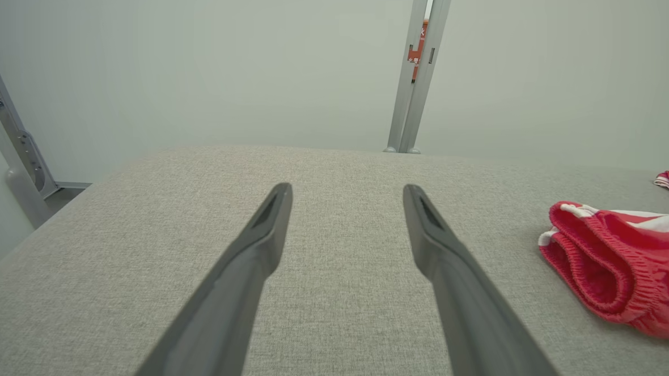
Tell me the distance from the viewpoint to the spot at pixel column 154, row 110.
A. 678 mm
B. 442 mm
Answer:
A
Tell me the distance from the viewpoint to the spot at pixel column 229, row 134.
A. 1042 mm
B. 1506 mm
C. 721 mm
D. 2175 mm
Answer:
C
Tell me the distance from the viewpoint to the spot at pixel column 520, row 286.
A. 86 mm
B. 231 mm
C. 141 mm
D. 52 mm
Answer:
B
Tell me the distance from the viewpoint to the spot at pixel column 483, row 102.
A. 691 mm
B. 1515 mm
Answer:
A
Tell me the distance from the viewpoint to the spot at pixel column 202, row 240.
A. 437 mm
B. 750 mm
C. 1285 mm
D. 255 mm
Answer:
D
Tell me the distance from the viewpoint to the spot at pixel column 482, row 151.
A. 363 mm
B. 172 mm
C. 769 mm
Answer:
C
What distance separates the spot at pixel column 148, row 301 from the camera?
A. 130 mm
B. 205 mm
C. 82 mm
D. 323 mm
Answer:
B
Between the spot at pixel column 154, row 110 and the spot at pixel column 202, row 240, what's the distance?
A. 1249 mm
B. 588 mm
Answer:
B
